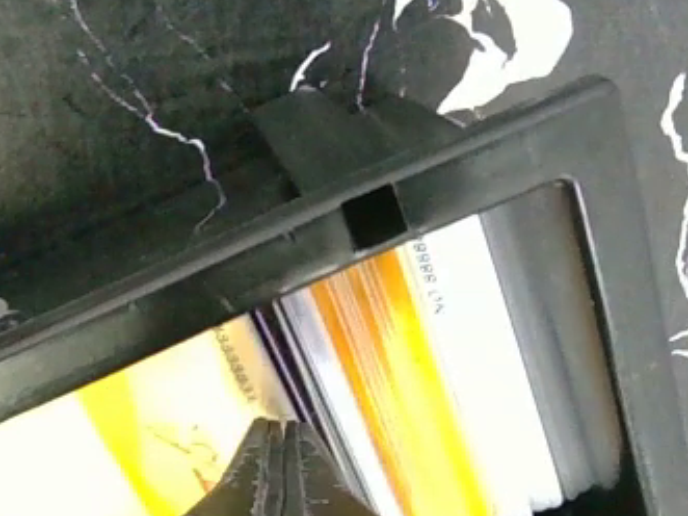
What's the camera's distance to the spot at pixel (173, 165), in centimeters?
It's roughly 17.4 cm from the lens.

Which is nearer to us in this shot, the spot at pixel (204, 127) or the spot at pixel (271, 494)?
It looks like the spot at pixel (271, 494) is nearer.

Which has the larger depth value, the spot at pixel (235, 98) or the spot at pixel (630, 248)?
The farther one is the spot at pixel (235, 98).

If I'm looking through this camera, how far away is the spot at pixel (102, 136), in centimeters?
I'd estimate 16.9 cm.

please estimate depth for the spot at pixel (115, 410)
Measure in centimeters.
Approximately 16.9 cm.

What's the length of the vector from the spot at pixel (173, 165) to the spot at pixel (271, 494), in centimeters?
It's about 9.1 cm.

